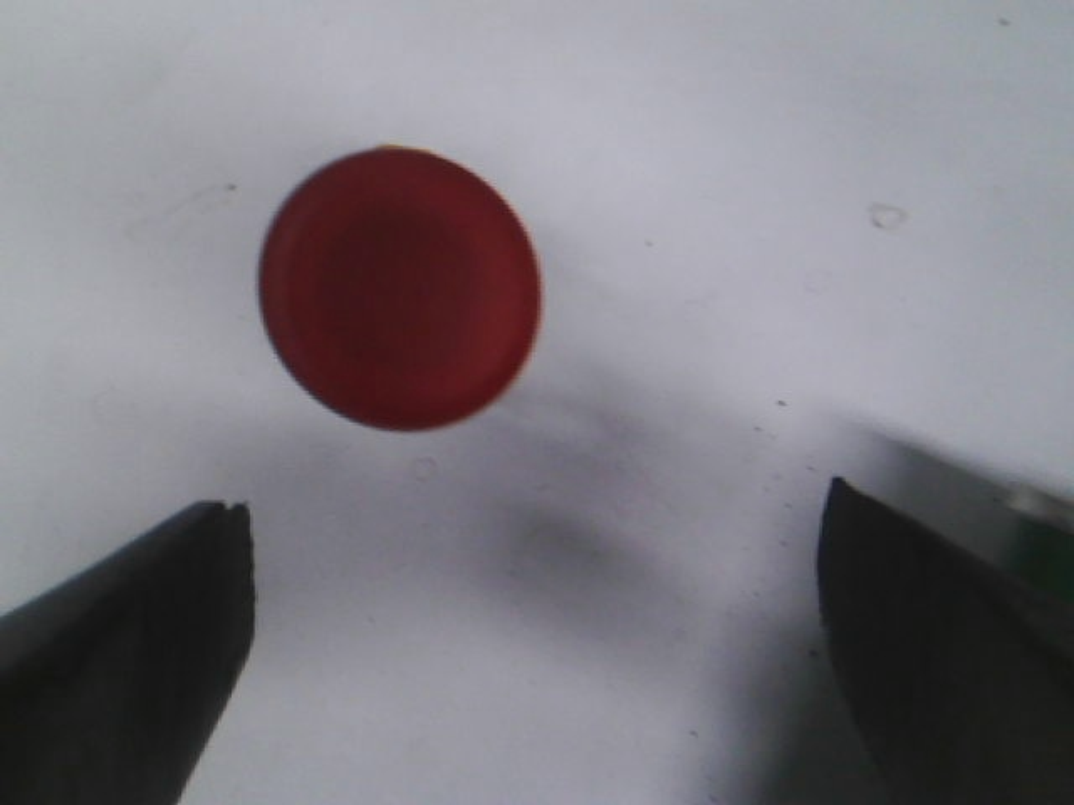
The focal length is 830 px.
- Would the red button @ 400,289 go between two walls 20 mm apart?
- nope
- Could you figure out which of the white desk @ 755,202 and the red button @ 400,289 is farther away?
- Probably the white desk.
